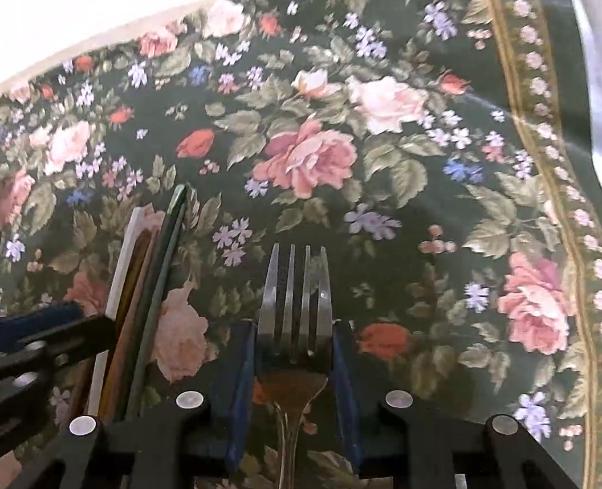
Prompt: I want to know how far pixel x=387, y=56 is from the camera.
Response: Pixel x=387, y=56 has a depth from the camera of 23.5 cm.

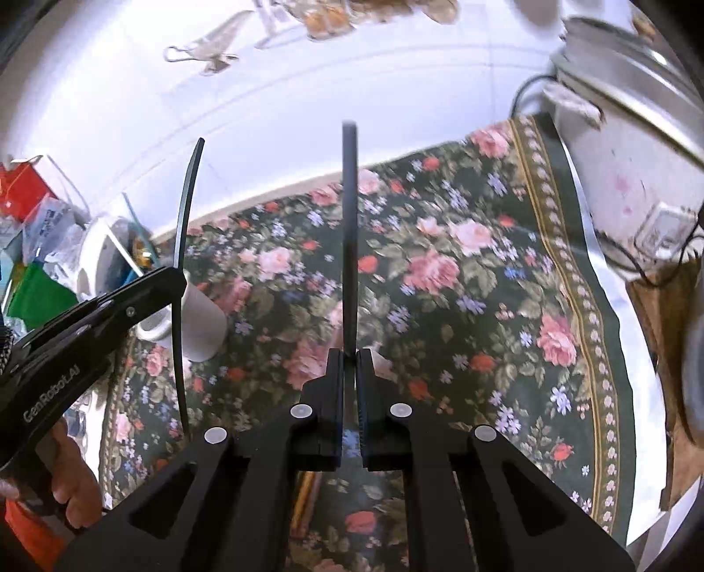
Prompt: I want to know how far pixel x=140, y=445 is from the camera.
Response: Pixel x=140, y=445 has a depth from the camera of 26.6 cm.

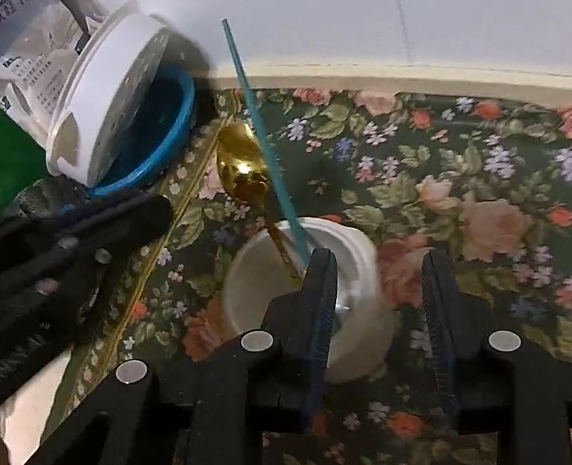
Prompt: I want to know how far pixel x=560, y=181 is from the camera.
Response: Pixel x=560, y=181 has a depth from the camera of 27.7 cm.

